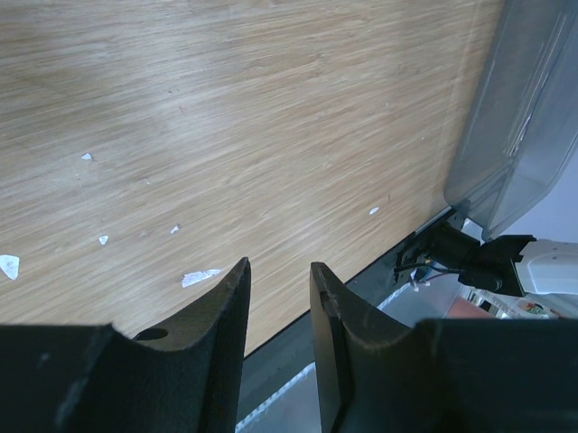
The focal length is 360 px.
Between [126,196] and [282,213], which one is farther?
[282,213]

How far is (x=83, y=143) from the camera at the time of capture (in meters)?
0.183

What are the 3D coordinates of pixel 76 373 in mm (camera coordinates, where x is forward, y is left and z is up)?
(31, 19, -14)

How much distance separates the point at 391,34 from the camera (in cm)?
30.2

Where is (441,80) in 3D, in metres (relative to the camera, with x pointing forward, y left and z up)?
(0.391, -0.168, 0.153)

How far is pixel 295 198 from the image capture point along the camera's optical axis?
318 mm

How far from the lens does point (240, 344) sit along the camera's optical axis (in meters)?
0.109

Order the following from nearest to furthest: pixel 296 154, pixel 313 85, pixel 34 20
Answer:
pixel 34 20 → pixel 313 85 → pixel 296 154

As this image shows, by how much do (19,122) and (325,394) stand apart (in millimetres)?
176

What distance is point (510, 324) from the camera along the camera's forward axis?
0.111 ft

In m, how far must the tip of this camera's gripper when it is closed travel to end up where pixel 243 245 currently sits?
0.156

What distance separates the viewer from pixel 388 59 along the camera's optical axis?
1.036 ft

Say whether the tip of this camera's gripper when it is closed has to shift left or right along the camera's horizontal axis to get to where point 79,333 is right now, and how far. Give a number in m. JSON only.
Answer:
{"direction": "left", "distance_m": 0.016}

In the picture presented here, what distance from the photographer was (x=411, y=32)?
31.9 cm

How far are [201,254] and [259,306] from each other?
11.0 cm

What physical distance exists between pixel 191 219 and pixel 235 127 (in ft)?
0.236

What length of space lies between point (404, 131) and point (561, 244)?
0.264m

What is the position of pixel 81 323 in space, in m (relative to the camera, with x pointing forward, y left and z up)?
(0.231, 0.137, -0.069)

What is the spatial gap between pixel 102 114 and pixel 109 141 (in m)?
0.015

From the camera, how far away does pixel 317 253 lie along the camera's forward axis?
384mm

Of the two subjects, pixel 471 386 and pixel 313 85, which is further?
pixel 313 85

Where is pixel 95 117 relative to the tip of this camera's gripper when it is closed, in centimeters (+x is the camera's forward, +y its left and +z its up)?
(3.2, 9.7, 7.0)

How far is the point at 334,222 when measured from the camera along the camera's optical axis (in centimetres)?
37.8

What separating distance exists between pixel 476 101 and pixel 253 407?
19.23 inches

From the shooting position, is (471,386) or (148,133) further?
(148,133)

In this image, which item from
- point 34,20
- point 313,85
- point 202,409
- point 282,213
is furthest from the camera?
point 282,213

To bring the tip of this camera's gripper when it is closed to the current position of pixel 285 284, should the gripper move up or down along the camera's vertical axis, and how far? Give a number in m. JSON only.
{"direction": "down", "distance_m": 0.051}
